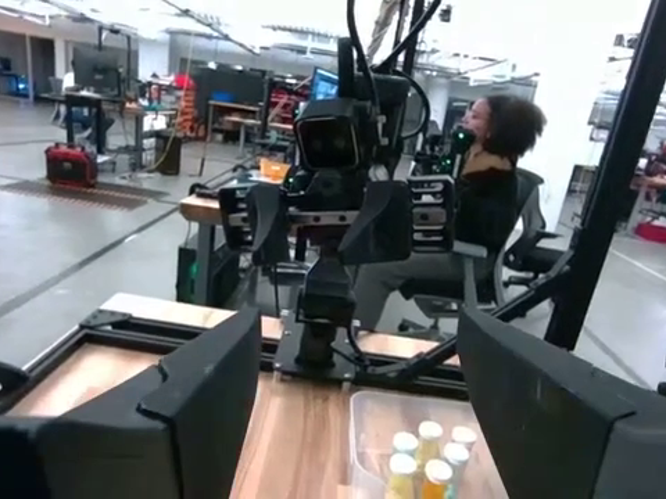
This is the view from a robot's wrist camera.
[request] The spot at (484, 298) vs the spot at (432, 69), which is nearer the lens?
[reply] the spot at (484, 298)
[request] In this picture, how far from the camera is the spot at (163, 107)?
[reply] 4.85 meters
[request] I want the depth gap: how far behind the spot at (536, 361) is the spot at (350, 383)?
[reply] 0.60 meters
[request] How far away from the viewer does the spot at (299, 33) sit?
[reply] 4.64 meters
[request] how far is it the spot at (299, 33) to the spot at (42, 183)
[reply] 3.15 meters
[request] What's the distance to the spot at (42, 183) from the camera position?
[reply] 4.74 meters
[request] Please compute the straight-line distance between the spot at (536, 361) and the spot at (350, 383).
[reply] 0.63 meters
